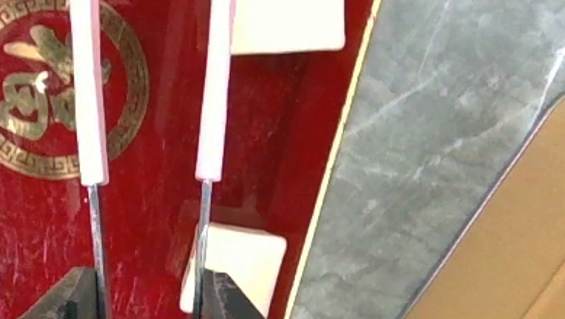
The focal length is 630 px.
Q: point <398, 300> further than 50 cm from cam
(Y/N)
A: N
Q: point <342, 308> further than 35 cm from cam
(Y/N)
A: N
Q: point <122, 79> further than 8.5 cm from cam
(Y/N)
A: Y
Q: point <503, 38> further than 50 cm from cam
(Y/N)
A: N
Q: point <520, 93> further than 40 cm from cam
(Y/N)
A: N
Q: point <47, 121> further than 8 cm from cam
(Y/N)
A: Y
